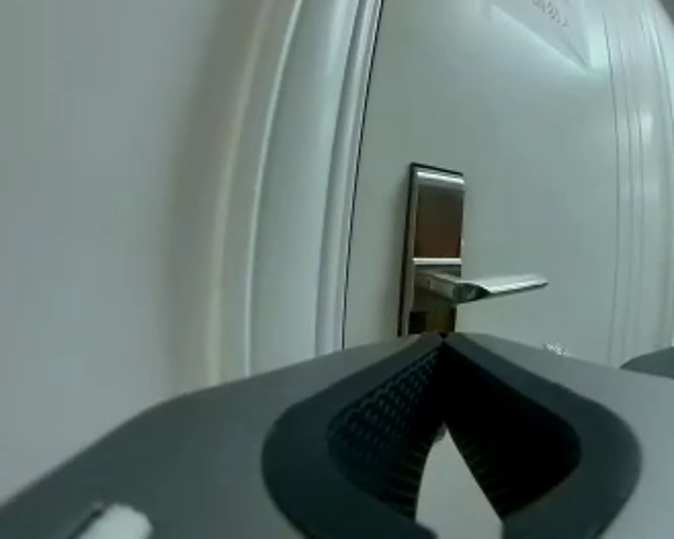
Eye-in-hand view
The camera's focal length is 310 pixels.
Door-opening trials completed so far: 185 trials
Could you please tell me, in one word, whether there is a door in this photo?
Yes

the depth at the lock plate at [433, 253]? (Unit: cm) Digits only.
31.5

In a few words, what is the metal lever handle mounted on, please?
The plate on the door

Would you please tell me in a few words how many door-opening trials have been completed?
185 trials

what is distance of the point at [169, 273] to the camera
(Unit: cm) Digits only.
25.1

Is it more than 16 centimeters from the camera to the point at [449, 447]?
yes

what depth is the point at [396, 150] at
(Unit: cm) Digits only.
29.6

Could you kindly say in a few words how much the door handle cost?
Sorry, the photo can't show that.

